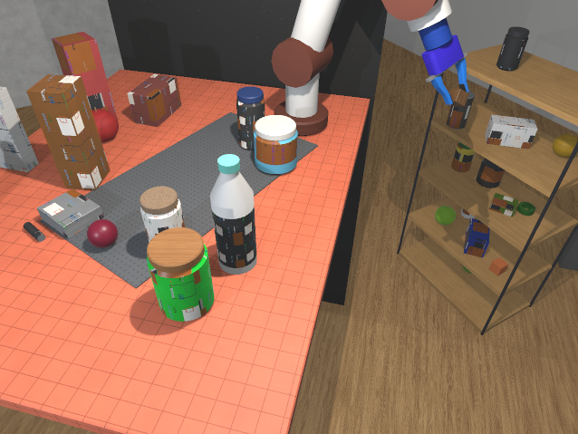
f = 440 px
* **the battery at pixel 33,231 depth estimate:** 30 in
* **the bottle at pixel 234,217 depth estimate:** 25 in
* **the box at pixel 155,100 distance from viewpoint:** 41 in
